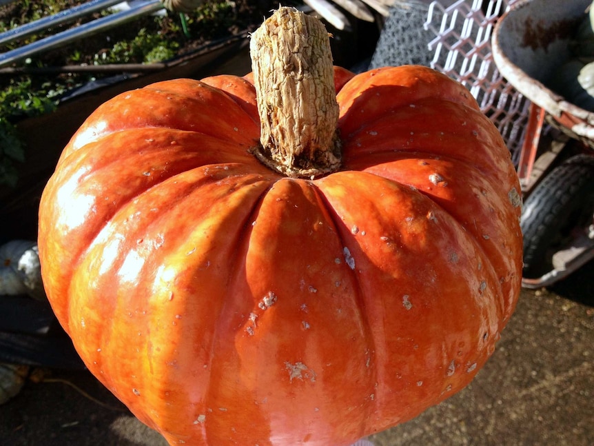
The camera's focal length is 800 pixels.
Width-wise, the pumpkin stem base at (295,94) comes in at 1.7 in.
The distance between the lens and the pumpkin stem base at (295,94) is 16.6 in.
